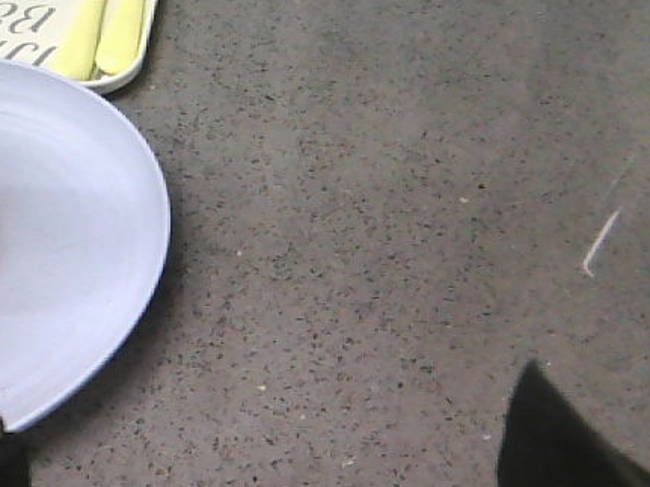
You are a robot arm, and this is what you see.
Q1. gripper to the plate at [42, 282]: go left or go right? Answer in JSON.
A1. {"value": "left"}

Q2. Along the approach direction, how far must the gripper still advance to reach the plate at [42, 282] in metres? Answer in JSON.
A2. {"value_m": 0.206}

